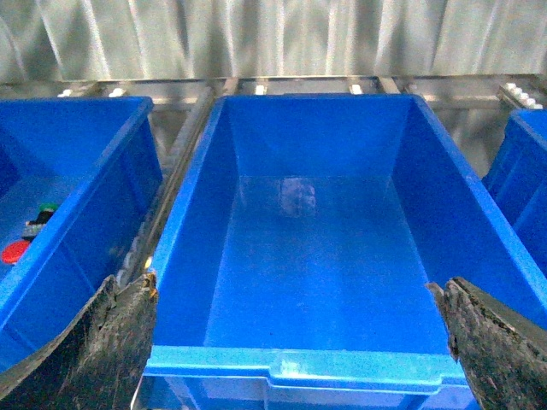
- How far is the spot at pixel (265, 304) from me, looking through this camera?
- Roughly 49.5 cm.
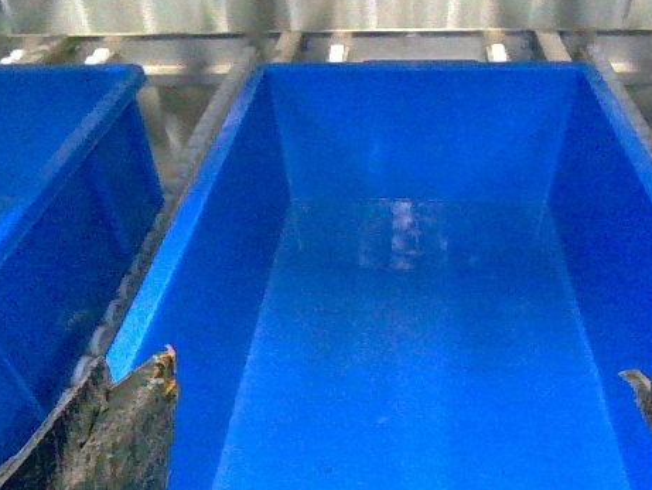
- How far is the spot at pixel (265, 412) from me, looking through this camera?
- Roughly 49.5 cm.
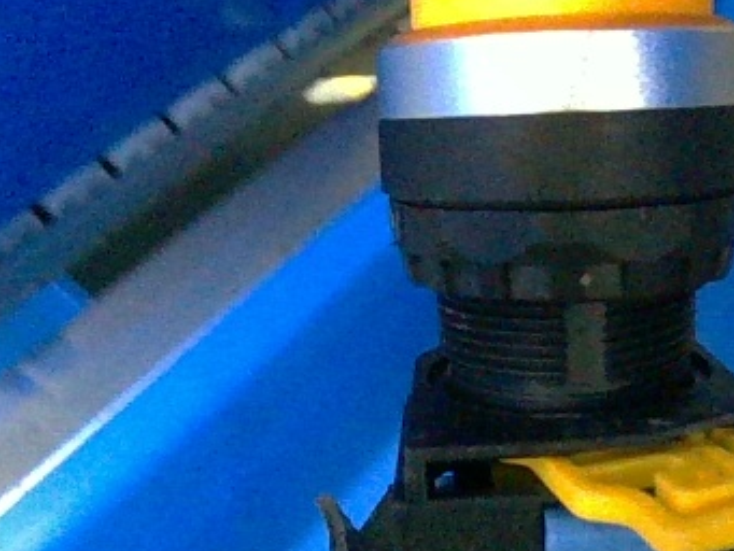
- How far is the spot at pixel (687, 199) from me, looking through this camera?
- Roughly 6.3 cm.
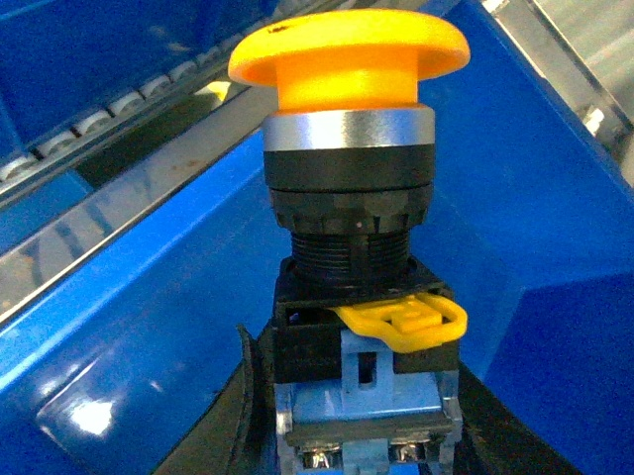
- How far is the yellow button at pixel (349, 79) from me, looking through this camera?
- Roughly 6.2 cm.
